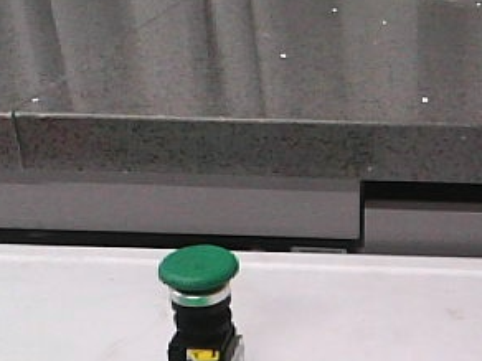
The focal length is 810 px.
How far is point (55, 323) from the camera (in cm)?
48.7
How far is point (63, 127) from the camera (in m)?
0.527
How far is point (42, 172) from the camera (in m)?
0.547
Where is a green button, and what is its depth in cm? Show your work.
Location: (200, 267)
Endpoints: (159, 268), (238, 268)
Apparent span = 238 - 159 = 79 px
Real span ≈ 3.7 cm
Distance = focal length * real span / apparent span = 810 * 3.7 / 79 = 37.9 cm
